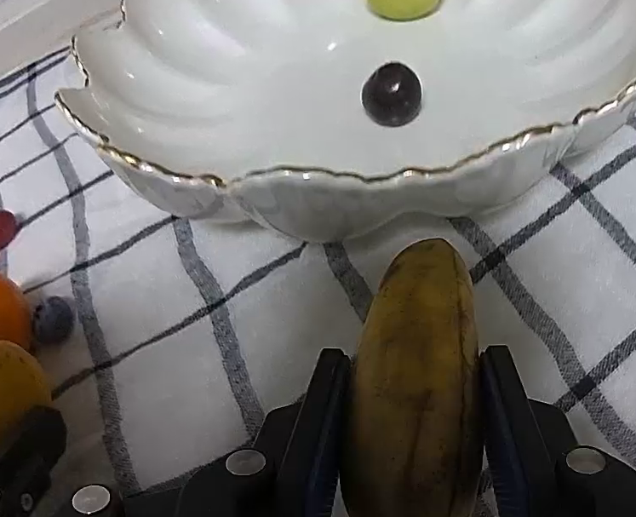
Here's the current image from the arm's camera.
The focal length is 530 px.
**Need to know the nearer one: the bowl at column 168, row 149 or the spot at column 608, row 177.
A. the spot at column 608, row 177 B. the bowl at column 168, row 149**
A

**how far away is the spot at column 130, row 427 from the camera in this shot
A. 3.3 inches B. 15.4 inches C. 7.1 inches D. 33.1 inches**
C

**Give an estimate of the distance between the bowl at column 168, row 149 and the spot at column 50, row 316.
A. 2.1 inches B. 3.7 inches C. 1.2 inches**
B

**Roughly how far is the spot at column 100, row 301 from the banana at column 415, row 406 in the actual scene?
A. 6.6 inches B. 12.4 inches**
A

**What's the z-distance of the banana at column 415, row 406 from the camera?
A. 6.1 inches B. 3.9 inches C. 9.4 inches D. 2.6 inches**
B

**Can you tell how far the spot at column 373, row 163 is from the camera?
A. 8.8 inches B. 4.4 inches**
A

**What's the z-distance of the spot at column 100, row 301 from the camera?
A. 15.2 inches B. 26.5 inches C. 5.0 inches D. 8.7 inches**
D

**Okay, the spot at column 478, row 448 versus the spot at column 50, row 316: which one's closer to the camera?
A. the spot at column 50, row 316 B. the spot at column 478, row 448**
B

